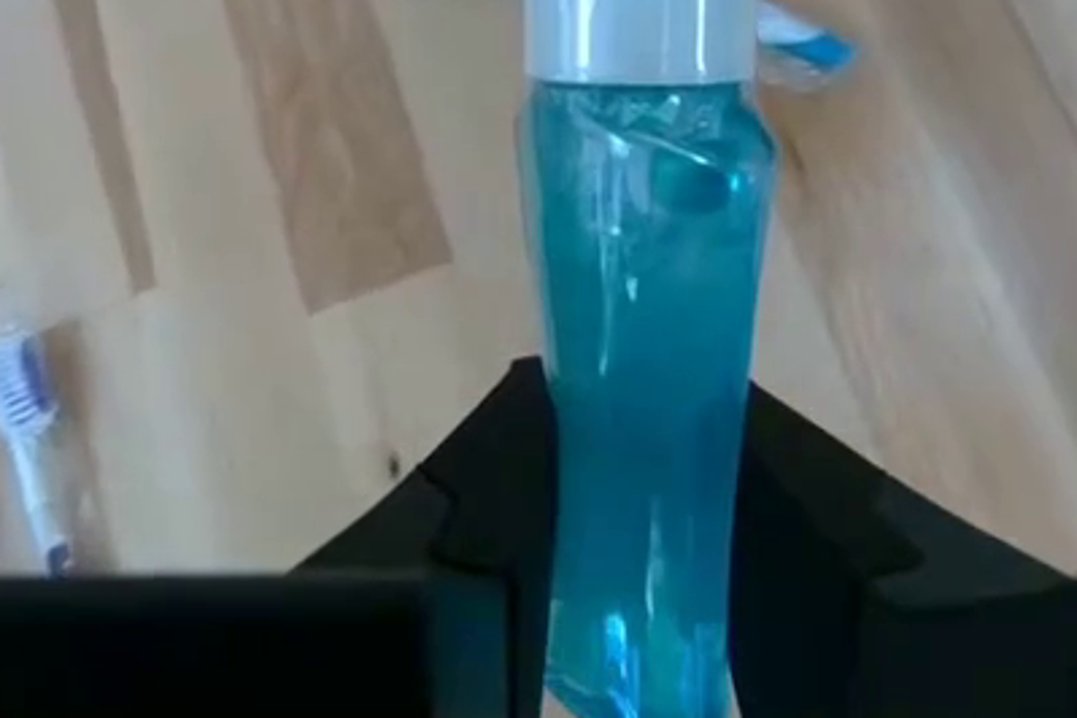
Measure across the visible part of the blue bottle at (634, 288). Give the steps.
Actual size ≈ 2.1 cm
Edge pixels: (538, 288), (757, 288)
Apparent size = 757 - 538 = 219 px
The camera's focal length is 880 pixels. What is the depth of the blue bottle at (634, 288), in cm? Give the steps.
Depth = focal length * actual size / apparent size = 880 * 2.1 / 219 = 8.4 cm
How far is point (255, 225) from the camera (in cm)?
26.1
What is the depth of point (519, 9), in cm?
25.7
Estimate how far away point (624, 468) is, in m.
0.083
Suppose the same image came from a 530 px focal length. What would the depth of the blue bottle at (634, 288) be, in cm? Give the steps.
Depth = focal length * actual size / apparent size = 530 * 2.1 / 219 = 5.1 cm
